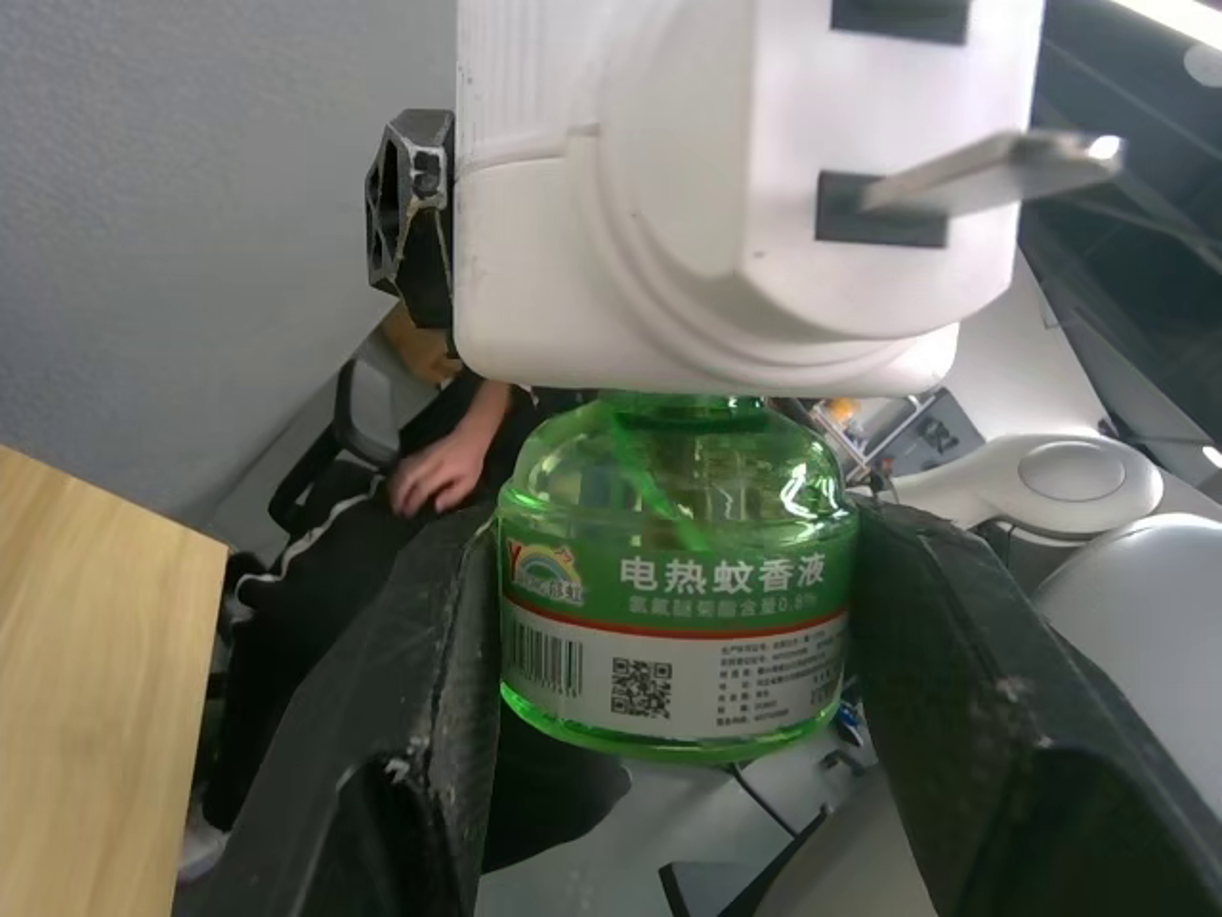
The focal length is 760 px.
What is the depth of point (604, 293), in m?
0.077
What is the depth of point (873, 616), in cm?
8.6
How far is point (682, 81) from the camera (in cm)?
6.5
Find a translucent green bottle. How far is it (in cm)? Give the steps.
Position in the image: (680, 526)
Edges: (500, 572), (847, 584)
Size in the image = √((847 − 500)² + (584 − 572)²) = 347 px
Physical size ≈ 3.9 cm
Distance from the camera = focal length × physical size / size in the image = 760 × 3.9 / 347 = 8.5 cm
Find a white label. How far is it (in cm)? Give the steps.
Position in the image: (694, 686)
Edges: (506, 665), (839, 681)
Size in the image = √((839 − 506)² + (681 − 665)²) = 333 px
Physical size ≈ 3.8 cm
Distance from the camera = focal length × physical size / size in the image = 760 × 3.8 / 333 = 8.7 cm
